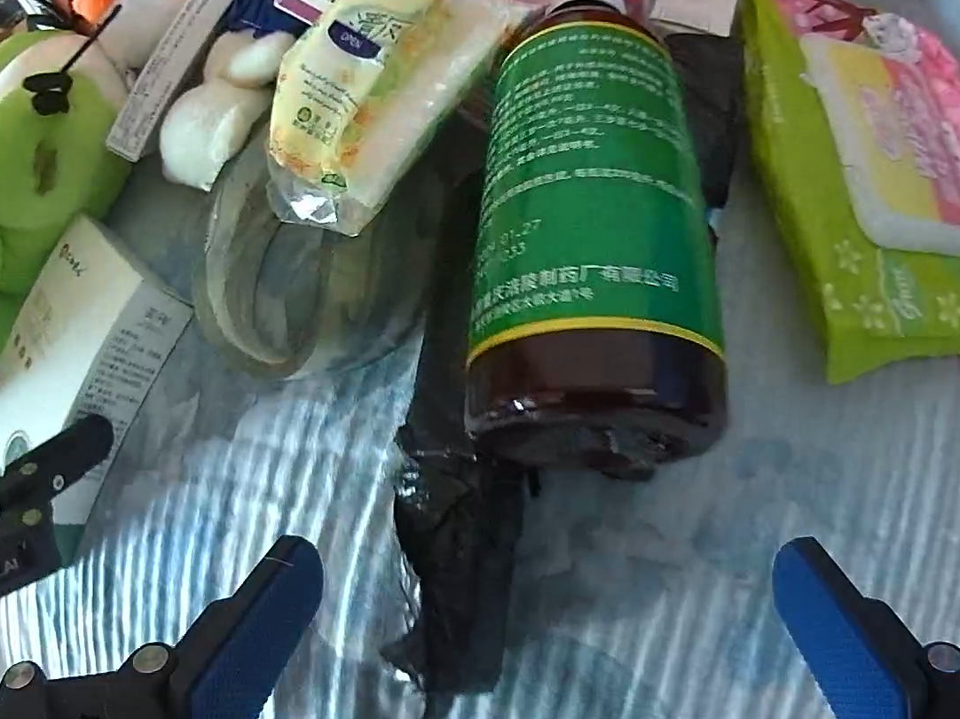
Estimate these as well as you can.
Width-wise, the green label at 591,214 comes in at 4.5 cm.
